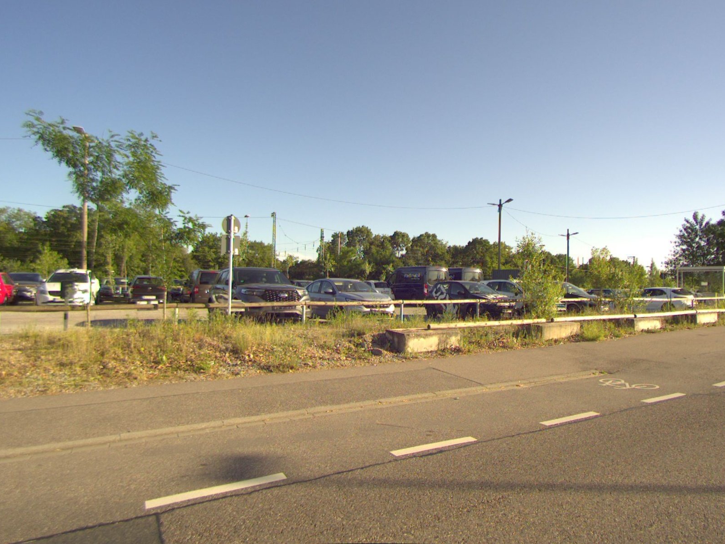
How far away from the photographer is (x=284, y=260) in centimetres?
2854

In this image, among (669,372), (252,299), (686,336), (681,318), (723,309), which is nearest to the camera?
(669,372)

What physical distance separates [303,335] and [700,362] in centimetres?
775

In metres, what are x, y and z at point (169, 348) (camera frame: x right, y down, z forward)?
(-3.31, 1.26, 7.78)

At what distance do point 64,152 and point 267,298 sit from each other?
4912 millimetres

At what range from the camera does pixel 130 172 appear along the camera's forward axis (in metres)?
9.09

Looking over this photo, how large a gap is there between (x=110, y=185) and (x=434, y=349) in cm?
720

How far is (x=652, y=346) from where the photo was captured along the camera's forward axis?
32.4 ft

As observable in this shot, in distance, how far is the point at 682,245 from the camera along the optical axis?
2838cm

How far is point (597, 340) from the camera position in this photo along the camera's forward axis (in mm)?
10850

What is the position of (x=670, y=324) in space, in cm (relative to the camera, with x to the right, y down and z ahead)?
(984, 162, 1391)

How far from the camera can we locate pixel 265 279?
12220 mm

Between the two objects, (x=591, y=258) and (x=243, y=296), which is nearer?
(x=243, y=296)

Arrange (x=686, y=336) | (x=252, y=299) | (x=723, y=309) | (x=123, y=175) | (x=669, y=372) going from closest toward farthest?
(x=669, y=372) < (x=123, y=175) < (x=252, y=299) < (x=686, y=336) < (x=723, y=309)

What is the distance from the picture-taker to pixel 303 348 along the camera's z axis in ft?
27.9

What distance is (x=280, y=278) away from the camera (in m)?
12.5

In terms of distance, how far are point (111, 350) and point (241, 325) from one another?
225 cm

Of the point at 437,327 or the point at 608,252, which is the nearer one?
the point at 437,327

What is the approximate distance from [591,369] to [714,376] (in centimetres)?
186

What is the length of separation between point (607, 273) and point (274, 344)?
1469cm

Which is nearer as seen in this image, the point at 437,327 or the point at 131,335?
the point at 131,335

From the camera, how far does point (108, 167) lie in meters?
9.05

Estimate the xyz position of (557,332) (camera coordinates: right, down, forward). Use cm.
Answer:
(508, 151, 1143)
